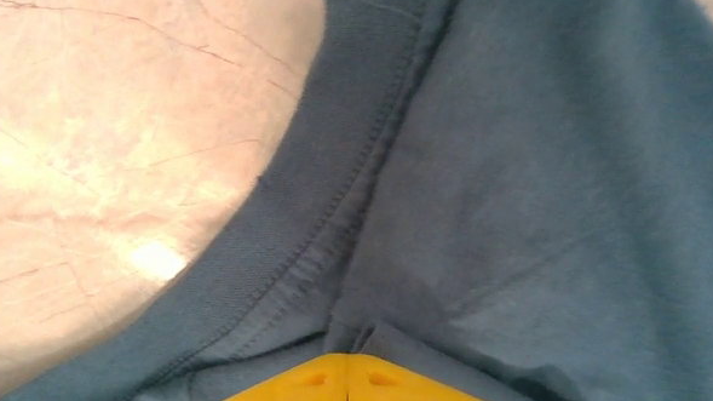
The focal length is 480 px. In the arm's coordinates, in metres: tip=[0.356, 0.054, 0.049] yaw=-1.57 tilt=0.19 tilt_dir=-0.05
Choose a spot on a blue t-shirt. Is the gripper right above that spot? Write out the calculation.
Blue t-shirt: at (545, 152)
Spot straight below the gripper: (346, 324)
Gap right in the image ≈ 0.044 m
Gap up in the image ≈ 0.041 m
Image right, in the arm's axes = (cos(yaw), sin(yaw)) = (cos(-1.57), sin(-1.57)) = (0.001, -1.000)
Image up, in the arm's axes = (-sin(yaw), cos(yaw)) = (1.000, 0.001)
Move = gap right × image right + gap up × image up = 0.044 × (0.001, -1.000) + 0.041 × (1.000, 0.001) = (0.041, -0.044) m
Target = tip + move = (0.356, 0.054) + (0.041, -0.044) = (0.397, 0.010) m
Distance to move = √(0.041² + (-0.044)²) = 0.060 m
Lined up (within 0.02 m)? 0.060 ≥ 0.02, so no
